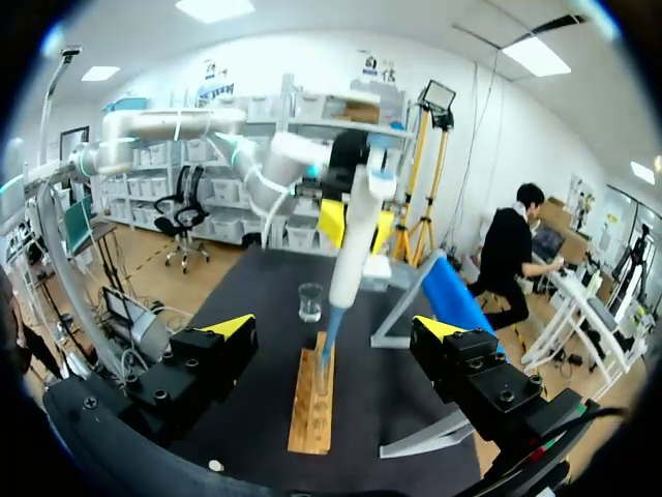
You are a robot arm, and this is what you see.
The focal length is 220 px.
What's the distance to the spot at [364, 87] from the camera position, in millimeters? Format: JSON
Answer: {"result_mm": 1895}
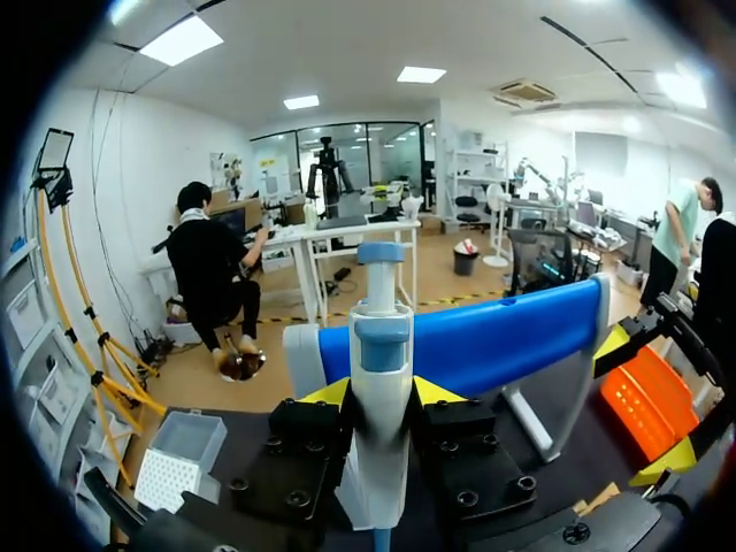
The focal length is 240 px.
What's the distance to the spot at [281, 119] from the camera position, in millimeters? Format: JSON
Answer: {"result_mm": 4063}
